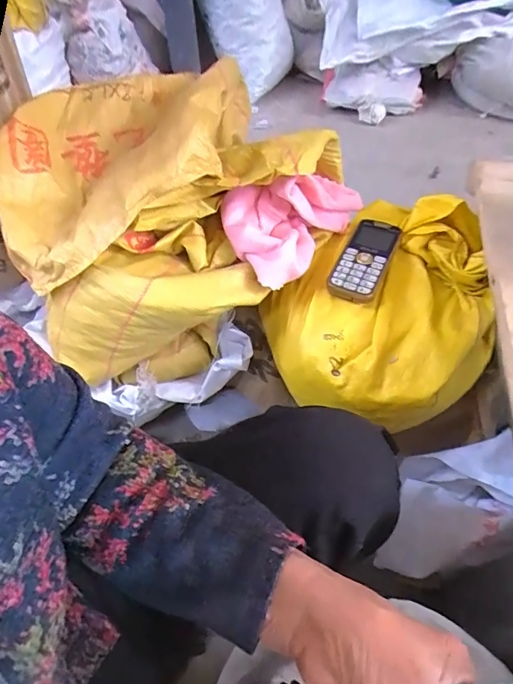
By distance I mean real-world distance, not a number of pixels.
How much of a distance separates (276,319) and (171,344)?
15.5cm

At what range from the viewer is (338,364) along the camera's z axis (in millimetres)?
488

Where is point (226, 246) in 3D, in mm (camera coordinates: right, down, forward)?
(-38, -121, 535)

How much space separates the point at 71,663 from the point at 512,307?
48.6 cm

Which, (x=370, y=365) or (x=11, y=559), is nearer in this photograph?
(x=11, y=559)

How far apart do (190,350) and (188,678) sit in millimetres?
483

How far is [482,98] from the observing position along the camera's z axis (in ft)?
5.85

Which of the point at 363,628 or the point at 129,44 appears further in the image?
the point at 129,44

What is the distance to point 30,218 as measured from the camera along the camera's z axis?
500 mm

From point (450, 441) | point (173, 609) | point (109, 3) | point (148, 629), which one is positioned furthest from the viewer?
point (109, 3)

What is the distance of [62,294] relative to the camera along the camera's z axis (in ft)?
1.70

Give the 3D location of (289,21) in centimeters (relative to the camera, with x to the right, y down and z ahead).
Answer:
(12.3, -119.3, 156.9)

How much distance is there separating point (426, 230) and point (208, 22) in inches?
55.14

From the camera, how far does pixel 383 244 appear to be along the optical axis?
526 mm

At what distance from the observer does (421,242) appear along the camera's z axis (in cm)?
55.4

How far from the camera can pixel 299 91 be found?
182.5 centimetres

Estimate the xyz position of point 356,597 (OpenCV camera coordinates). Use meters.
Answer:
(0.056, 0.145, 0.245)

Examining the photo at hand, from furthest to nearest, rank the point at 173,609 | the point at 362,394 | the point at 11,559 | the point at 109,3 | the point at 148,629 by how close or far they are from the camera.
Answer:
the point at 109,3 → the point at 362,394 → the point at 148,629 → the point at 173,609 → the point at 11,559

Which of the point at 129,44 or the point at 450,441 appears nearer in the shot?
the point at 450,441

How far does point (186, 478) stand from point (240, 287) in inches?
9.97

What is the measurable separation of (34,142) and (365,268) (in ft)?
1.44

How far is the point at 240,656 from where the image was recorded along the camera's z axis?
0.49 meters

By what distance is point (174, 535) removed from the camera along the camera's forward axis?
290 millimetres
